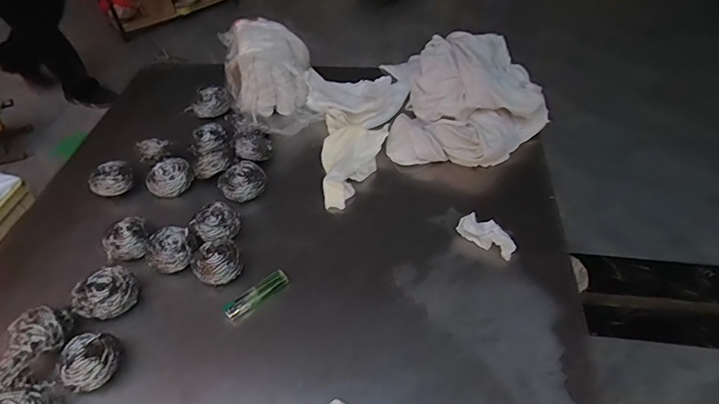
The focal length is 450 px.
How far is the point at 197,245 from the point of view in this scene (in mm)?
616

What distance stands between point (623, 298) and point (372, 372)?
131.3 cm

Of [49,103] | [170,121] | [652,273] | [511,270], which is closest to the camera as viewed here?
[511,270]

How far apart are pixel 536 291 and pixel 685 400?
109.1 cm

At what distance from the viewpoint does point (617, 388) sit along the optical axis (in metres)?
1.373

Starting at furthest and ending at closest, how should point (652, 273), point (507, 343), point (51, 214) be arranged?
1. point (652, 273)
2. point (51, 214)
3. point (507, 343)

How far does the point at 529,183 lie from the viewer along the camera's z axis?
686 mm

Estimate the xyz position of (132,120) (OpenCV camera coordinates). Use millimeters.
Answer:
(-408, -146, 812)

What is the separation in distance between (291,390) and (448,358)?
18.4 centimetres

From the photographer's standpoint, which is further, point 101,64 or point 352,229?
point 101,64

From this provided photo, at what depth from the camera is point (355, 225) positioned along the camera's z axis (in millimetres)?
652

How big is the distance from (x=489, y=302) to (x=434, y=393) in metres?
0.136

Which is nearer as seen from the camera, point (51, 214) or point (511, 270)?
point (511, 270)

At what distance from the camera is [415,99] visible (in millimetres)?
794

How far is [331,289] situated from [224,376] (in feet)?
0.526

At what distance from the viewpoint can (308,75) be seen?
83.4cm

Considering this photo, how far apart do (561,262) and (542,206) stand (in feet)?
0.334

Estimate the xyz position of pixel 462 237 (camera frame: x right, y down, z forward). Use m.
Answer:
(0.143, 0.049, 0.626)

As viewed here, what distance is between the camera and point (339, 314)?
1.848 feet

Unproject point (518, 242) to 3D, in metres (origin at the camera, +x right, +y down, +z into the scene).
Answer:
(0.221, 0.056, 0.627)

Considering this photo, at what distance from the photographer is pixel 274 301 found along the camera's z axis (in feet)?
1.877

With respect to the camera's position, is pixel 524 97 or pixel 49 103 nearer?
pixel 524 97

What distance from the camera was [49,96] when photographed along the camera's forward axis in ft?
7.853
